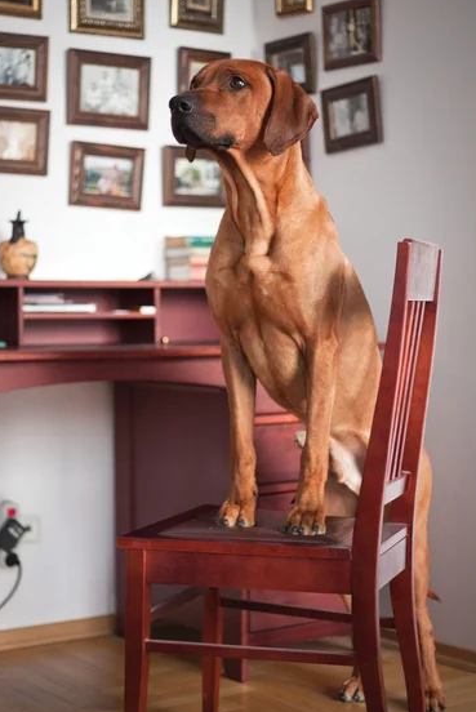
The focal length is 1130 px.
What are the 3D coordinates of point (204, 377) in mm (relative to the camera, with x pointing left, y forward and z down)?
(99, 3328, 63)

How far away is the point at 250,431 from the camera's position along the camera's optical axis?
8.43 feet

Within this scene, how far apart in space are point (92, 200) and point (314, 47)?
3.12 ft

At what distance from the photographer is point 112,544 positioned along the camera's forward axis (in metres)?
3.92

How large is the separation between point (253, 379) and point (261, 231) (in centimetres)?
37

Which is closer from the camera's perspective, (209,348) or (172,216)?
(209,348)

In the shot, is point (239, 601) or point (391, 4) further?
point (391, 4)

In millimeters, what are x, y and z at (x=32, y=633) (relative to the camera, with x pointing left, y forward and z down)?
(681, 3756, 924)

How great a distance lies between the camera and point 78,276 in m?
3.88

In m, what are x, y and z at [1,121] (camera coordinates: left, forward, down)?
(0.78, 3.71, -0.77)

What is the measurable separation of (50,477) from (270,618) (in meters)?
0.92

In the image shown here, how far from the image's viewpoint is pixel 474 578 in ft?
11.2

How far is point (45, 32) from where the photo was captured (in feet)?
12.4

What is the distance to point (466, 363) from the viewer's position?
3.42 meters

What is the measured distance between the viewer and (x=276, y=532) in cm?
238

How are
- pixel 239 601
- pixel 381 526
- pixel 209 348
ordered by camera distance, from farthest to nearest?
pixel 209 348
pixel 239 601
pixel 381 526

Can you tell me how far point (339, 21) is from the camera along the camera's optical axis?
12.6ft

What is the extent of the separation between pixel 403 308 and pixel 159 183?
1.95 meters

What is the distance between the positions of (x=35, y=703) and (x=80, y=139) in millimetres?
1860

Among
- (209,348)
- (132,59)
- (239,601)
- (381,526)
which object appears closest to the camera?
(381,526)

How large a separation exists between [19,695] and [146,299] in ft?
4.45

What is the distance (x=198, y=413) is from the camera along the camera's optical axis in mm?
3543

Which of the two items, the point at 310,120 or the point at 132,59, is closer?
the point at 310,120
